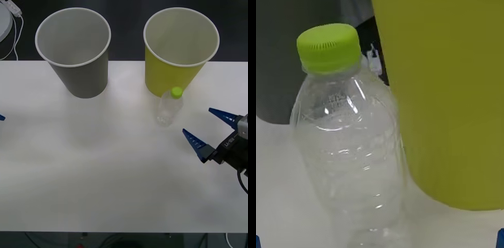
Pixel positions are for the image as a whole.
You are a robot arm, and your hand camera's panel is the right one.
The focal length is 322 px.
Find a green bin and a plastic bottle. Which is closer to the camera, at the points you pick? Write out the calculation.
Green bin: at (480, 72), depth ≈ 20.4 cm
Plastic bottle: at (356, 163), depth ≈ 17.6 cm
Compare the depths: 17.6 < 20.4
Answer: plastic bottle
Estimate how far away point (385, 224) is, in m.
0.219
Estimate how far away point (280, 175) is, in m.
0.386
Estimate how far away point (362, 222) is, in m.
0.210
